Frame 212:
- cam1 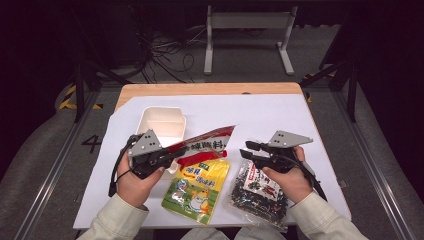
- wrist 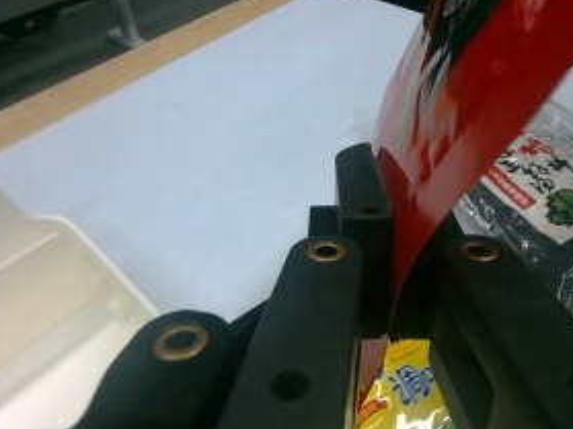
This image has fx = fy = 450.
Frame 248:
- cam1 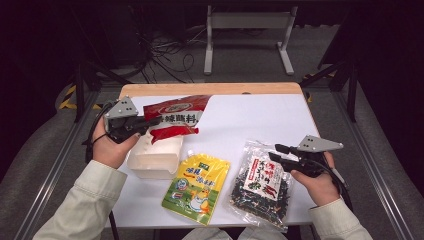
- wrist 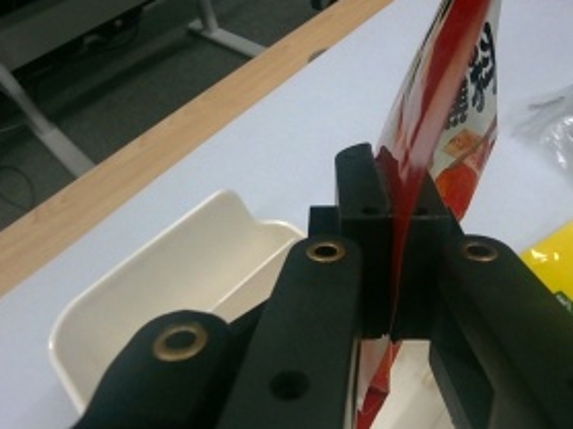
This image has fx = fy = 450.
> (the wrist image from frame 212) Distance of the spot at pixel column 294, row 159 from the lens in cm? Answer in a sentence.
The spot at pixel column 294, row 159 sits 37.4 cm from the camera.
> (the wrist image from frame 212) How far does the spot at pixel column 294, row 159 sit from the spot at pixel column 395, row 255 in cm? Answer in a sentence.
As the crow flies, the spot at pixel column 395, row 255 to the spot at pixel column 294, row 159 is 29.6 cm.
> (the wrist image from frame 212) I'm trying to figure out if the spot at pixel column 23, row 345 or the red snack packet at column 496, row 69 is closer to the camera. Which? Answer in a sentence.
Of the spot at pixel column 23, row 345 and the red snack packet at column 496, row 69, nearest the camera position is the red snack packet at column 496, row 69.
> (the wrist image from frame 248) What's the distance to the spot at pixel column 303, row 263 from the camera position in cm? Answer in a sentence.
In camera coordinates, the spot at pixel column 303, row 263 has a depth of 7.5 cm.
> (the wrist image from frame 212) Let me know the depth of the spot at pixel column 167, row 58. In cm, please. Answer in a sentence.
The camera is separated from the spot at pixel column 167, row 58 by 53.8 cm.
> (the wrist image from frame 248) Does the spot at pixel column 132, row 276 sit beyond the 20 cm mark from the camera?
Yep
